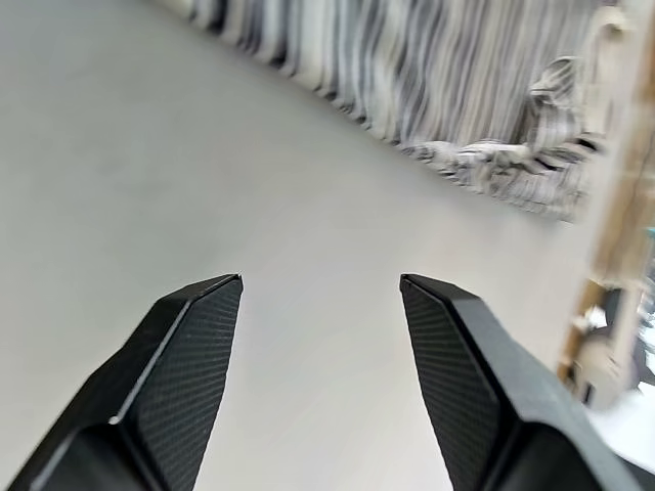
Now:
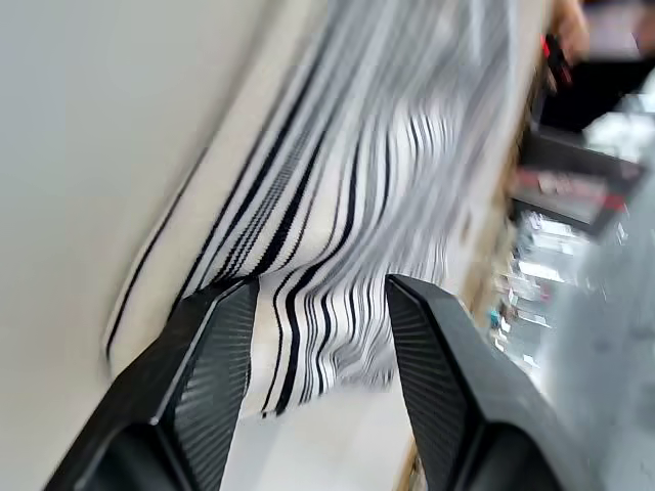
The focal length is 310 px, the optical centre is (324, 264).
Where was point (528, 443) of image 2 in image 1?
on the gripper
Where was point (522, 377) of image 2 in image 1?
on the gripper
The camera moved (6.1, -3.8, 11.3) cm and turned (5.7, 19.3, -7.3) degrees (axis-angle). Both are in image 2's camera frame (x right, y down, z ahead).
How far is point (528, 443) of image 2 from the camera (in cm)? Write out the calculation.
Match in image 1: it moves with the camera, so can't triangulate
Estimated depth ≈ 4.9 cm
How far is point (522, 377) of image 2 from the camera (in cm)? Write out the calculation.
Match in image 1: it moves with the camera, so can't triangulate
Estimated depth ≈ 5.8 cm
